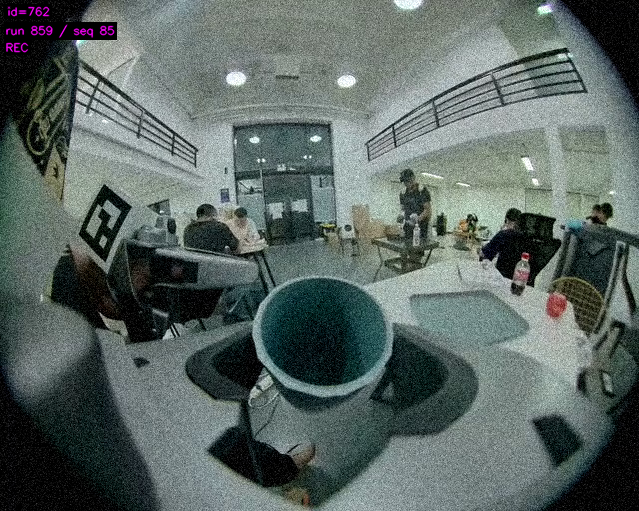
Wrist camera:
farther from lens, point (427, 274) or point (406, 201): point (406, 201)
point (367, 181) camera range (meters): 5.30
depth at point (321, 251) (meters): 4.10
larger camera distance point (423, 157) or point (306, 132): point (306, 132)
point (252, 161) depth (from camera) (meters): 4.45
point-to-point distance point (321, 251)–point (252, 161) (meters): 3.96
